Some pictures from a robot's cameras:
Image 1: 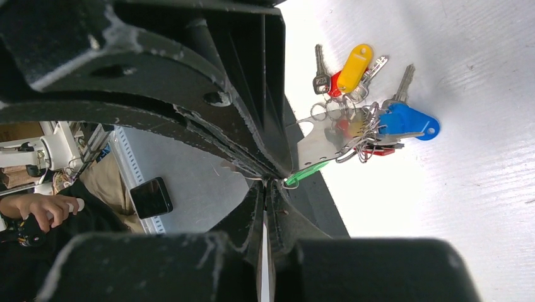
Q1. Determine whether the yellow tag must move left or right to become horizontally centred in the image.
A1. left

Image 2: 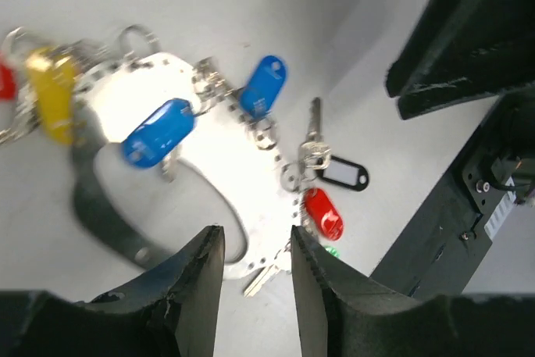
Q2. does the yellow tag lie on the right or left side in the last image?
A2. left

